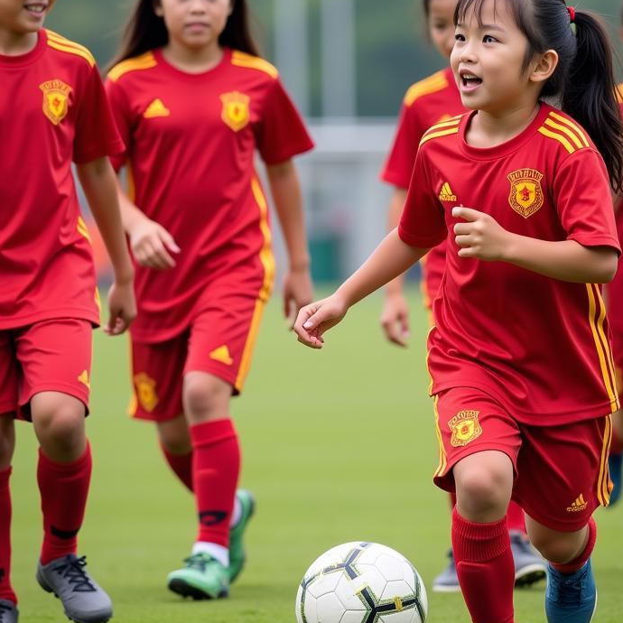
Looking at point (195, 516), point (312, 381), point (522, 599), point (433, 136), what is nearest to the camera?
point (433, 136)

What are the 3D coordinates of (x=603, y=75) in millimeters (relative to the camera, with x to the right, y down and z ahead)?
(886, -716, 9968)

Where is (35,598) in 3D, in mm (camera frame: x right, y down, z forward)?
(-1110, 1154, 13261)

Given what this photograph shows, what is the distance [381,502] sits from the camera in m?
19.0

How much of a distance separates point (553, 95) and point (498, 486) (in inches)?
56.6

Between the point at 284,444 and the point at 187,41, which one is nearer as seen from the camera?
the point at 187,41

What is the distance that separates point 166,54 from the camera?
14.2 metres

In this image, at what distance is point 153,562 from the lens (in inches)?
595

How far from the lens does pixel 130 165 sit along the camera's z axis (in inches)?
552

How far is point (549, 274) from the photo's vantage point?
8.89 meters

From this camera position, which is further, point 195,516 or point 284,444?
point 284,444

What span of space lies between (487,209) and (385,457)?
46.6ft

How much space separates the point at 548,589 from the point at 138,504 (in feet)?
31.8

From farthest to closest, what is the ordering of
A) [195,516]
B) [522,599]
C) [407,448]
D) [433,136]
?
1. [407,448]
2. [195,516]
3. [522,599]
4. [433,136]

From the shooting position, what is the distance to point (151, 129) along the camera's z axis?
13768 mm

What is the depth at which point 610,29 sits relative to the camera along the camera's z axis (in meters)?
10.5

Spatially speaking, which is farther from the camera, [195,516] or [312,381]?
[312,381]

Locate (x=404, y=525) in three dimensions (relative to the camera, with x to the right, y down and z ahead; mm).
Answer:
(482, 1107, 17007)

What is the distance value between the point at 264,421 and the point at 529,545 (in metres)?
14.6

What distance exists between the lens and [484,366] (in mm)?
9459

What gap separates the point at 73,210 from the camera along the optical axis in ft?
38.2

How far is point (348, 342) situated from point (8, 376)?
37.0 metres

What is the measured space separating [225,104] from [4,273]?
2968 millimetres
